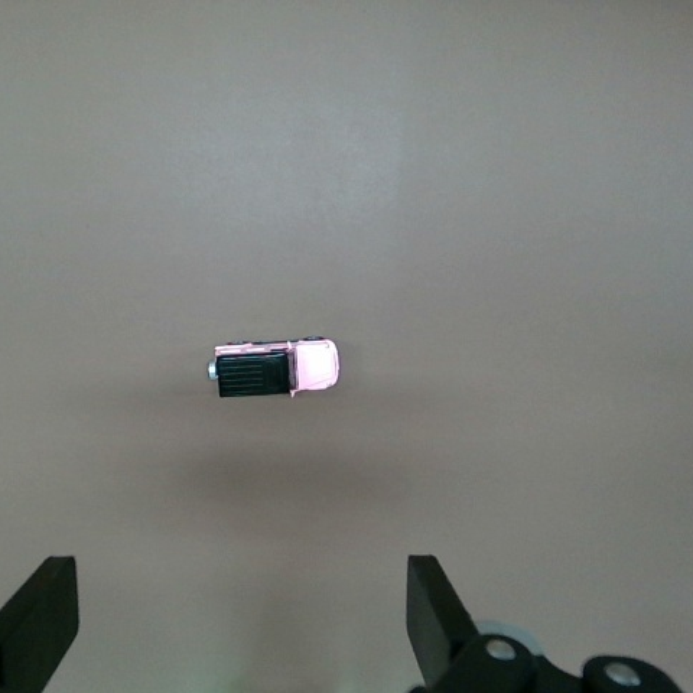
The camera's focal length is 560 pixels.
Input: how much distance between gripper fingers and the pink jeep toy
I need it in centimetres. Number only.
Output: 38.8
